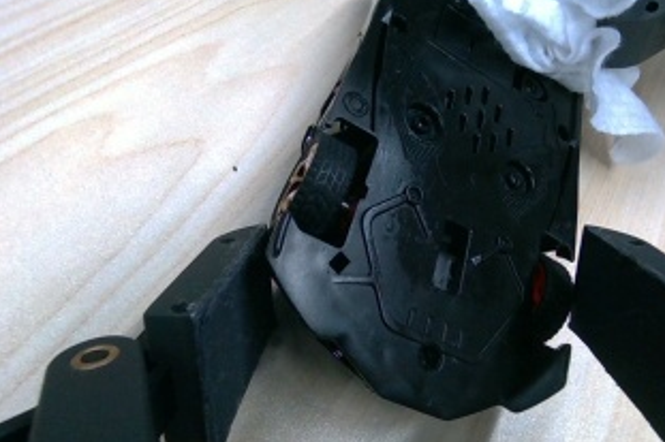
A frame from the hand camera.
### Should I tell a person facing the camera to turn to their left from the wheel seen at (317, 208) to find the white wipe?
Yes.

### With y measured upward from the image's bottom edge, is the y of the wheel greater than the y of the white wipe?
No.

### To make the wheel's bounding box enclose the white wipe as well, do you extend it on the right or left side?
Right.

